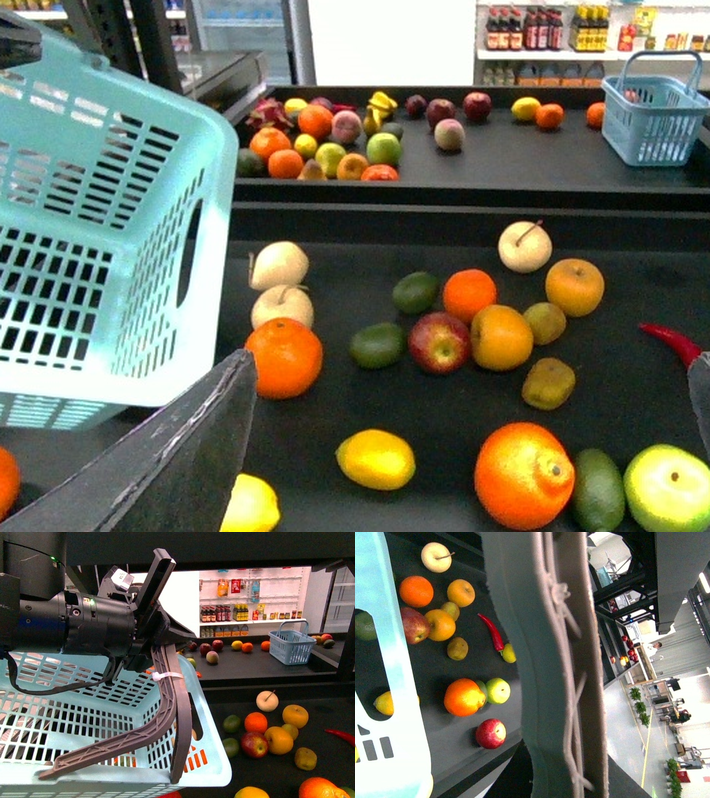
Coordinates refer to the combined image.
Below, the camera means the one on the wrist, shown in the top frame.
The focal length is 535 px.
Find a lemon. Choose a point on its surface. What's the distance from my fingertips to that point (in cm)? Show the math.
Where the fingertips would meet: pixel (467, 372), depth ~ 10.0 cm
Lemon: pixel (376, 458), depth ~ 55.9 cm
Ahead = object depth - fingertip depth = 55.9 - 10.0 = 45.9 cm
Right of the fingertips ~ -6.0 cm
Down from the fingertips ~ 19.5 cm
Distance = sqrt(ahead**2 + right**2 + down**2) = sqrt(45.9**2 + (-6.0)**2 + 19.5**2) = 50.2 cm
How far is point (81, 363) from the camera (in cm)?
54.2
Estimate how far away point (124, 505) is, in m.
0.06
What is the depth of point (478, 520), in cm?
53.2
